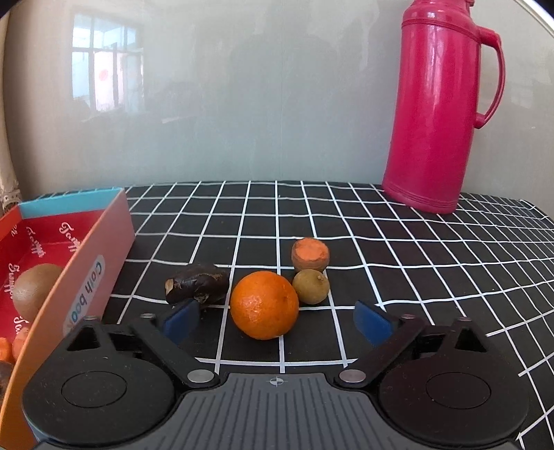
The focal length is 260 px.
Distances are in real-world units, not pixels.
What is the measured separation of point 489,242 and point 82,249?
1.442 ft

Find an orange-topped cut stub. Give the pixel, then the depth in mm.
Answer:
(310, 254), 197 mm

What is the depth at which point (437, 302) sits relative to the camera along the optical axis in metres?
0.184

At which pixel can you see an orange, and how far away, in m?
(264, 305), 0.143 m

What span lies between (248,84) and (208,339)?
355 mm

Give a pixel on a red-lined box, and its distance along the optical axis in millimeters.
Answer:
(87,263), 142 millimeters

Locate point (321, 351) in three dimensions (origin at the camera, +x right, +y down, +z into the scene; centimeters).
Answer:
(2.8, 7.1, 15.2)

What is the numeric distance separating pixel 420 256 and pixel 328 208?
0.429 feet

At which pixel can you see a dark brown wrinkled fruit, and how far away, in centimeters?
(197, 287), 15.6 centimeters

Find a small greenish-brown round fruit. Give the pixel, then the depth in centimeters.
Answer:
[311,286], 17.4 centimeters

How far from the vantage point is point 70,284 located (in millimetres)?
119

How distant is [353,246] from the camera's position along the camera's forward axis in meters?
0.251

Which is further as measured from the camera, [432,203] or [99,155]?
[99,155]

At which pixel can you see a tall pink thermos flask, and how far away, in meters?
(440, 104), 0.260 meters

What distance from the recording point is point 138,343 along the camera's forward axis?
7.7 centimetres

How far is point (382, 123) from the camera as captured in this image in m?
0.377

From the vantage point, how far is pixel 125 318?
160 mm

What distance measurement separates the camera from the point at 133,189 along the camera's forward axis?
36.7 centimetres

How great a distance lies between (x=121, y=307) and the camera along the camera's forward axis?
169mm

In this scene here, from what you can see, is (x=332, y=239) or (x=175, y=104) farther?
(x=175, y=104)

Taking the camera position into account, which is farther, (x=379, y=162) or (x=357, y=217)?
(x=379, y=162)

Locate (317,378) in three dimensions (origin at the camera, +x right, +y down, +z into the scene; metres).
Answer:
(0.011, 0.037, 0.060)

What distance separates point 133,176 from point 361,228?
391 millimetres
